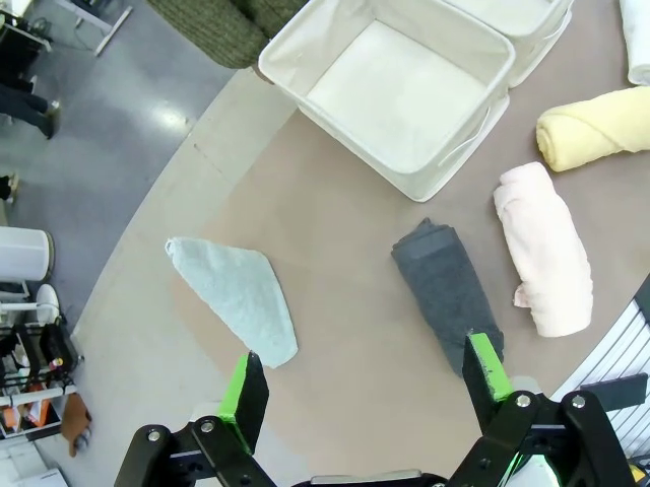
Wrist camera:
dist the spot at (354, 79) to the spot at (461, 149), in centimeters?
About 22.1 cm, straight-line.

What's the camera's distance to the spot at (627, 165), in centimeters?
It's about 39.8 cm away.

Report the depth value at the spot at (35, 188). (Unit: centimeters)
I'd say 250.8 cm.

Tell me how far it is between the spot at (473, 325) and the spot at (278, 300). (Unit: centimeters)
I get 29.2 cm.

Guess how far the spot at (473, 325) is from the lens. (Unit: centimeters)
The spot at (473, 325) sits about 41.1 cm away.

Tell me how far into the scene the spot at (461, 149) sits, measured from the camera. (Unit: centimeters)
I'd say 43.8 cm.

